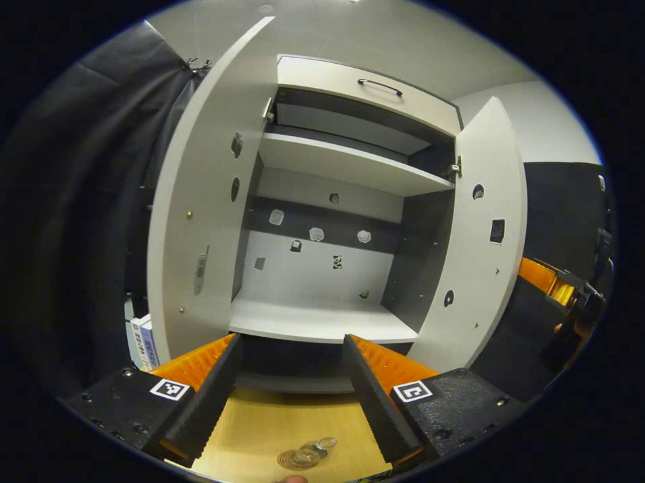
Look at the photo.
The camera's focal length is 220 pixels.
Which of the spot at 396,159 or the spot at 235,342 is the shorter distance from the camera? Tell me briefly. Going with the spot at 235,342.
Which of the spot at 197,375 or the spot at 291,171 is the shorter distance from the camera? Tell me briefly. Going with the spot at 197,375.
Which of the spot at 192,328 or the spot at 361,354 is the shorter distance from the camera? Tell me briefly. Going with the spot at 361,354.
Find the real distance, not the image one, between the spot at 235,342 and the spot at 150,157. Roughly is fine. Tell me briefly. Close to 74 cm.
